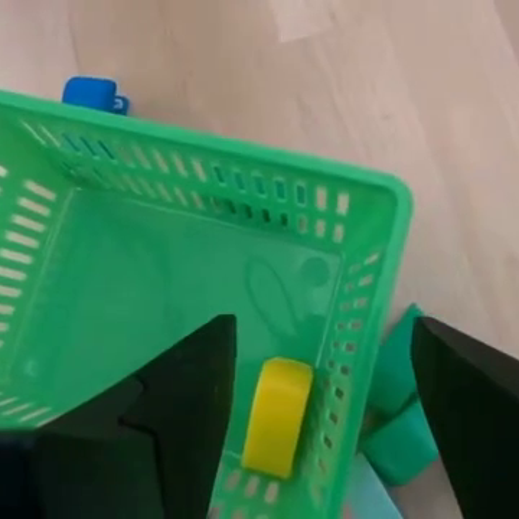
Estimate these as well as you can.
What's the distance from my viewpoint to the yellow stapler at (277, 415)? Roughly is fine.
15 centimeters
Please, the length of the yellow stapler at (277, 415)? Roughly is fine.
4 centimeters
